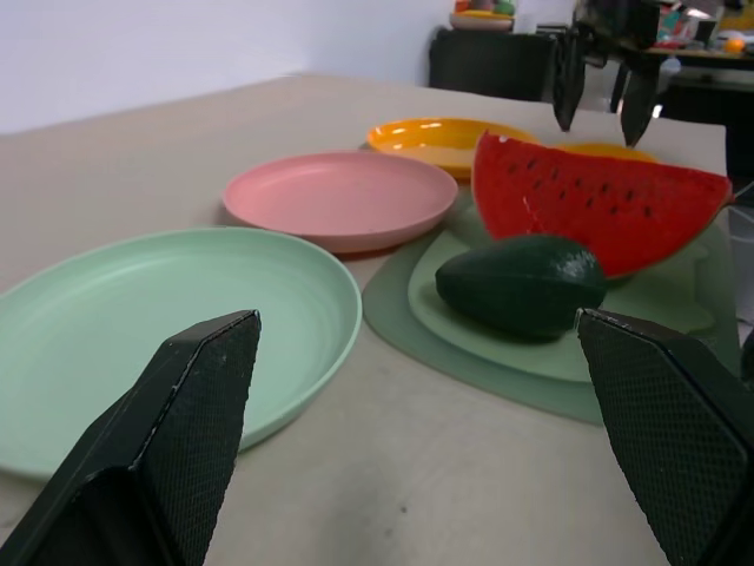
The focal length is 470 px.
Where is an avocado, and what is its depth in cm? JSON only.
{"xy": [522, 285], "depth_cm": 22.6}
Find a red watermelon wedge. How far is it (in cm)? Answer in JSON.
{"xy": [632, 211], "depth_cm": 26.9}
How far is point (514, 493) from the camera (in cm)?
17.8
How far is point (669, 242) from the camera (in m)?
0.26
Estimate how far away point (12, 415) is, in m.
0.20
